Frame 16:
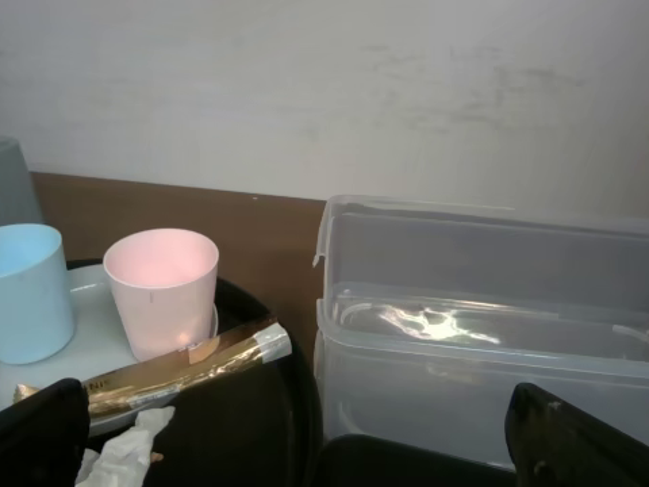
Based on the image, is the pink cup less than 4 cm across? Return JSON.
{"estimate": false}
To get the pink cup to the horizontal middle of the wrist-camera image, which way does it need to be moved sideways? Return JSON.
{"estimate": "right"}
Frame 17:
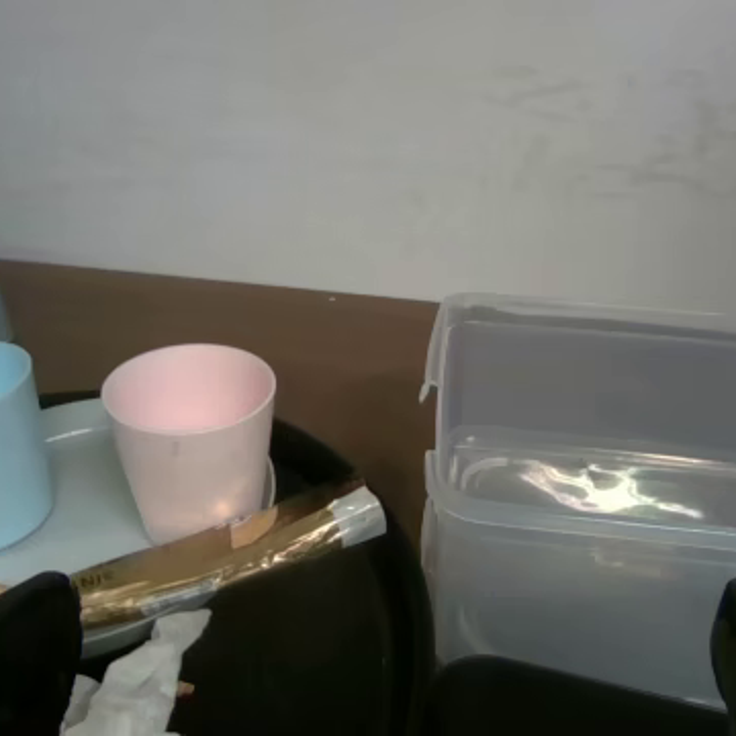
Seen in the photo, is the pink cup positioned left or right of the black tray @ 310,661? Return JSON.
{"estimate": "left"}
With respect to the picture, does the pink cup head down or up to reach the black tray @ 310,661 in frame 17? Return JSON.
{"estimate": "down"}
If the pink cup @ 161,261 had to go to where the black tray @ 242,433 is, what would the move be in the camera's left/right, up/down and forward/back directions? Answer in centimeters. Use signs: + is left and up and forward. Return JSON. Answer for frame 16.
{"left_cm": -6.8, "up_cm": -10.8, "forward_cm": -5.3}
